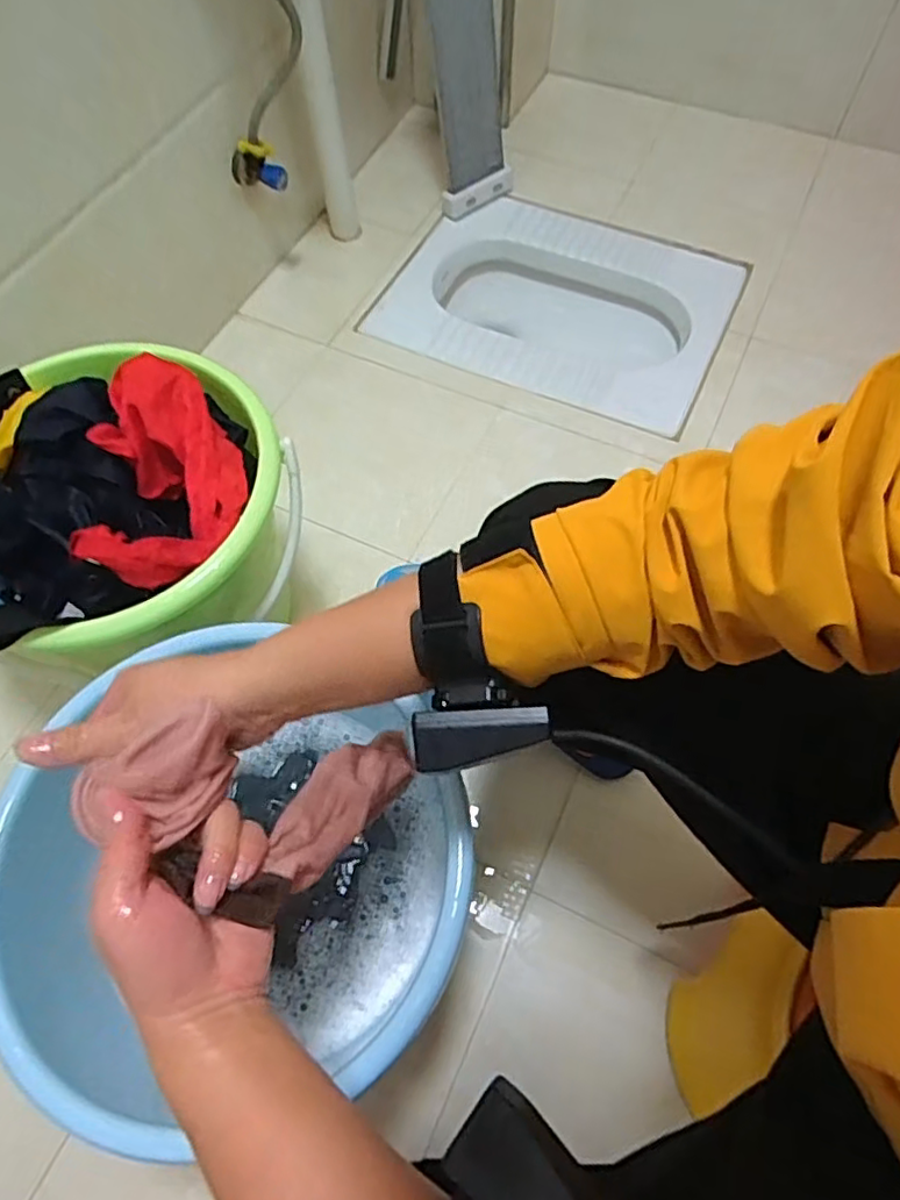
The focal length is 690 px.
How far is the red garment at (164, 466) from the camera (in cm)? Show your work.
Opposite edges: (149, 353), (149, 591)
True size ~ 21.9 cm
Size in pixels = 591 - 353 = 238 px
Depth = focal length * true size / size in pixels = 690 * 21.9 / 238 = 63.5 cm
